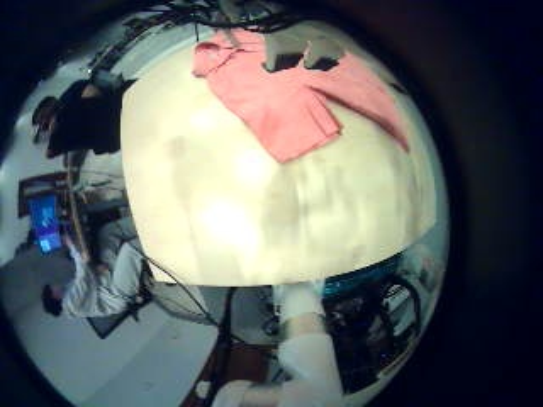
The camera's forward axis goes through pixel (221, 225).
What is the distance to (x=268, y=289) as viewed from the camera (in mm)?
432

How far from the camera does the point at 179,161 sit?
0.26m

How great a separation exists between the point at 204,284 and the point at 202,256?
85 mm

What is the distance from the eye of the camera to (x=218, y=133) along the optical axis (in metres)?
0.22

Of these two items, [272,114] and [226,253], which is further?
[226,253]

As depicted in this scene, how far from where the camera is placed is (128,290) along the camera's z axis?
2.538ft

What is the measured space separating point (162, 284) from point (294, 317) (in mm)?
1815

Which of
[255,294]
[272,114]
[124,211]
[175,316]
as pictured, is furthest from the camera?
[175,316]

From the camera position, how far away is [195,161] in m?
0.25

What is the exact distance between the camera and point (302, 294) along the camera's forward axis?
0.21m

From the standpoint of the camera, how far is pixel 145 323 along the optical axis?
55.28 inches

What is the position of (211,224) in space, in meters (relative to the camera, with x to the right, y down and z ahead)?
(-0.022, -0.002, 0.270)

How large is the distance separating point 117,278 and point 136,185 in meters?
0.86

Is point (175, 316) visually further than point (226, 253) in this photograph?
Yes

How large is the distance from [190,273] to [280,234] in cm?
24.8

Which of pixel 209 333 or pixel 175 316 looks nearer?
pixel 209 333

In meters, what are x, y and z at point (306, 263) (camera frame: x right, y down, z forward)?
(0.172, 0.078, 0.223)

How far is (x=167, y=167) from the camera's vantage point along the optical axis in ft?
0.89

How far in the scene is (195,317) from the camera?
1515 millimetres

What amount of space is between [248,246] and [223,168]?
16.4cm

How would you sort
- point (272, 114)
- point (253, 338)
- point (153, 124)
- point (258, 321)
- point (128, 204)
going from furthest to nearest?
1. point (128, 204)
2. point (253, 338)
3. point (258, 321)
4. point (153, 124)
5. point (272, 114)

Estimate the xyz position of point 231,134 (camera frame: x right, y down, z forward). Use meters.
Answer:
(0.019, -0.173, 0.209)

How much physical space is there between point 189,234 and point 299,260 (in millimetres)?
249
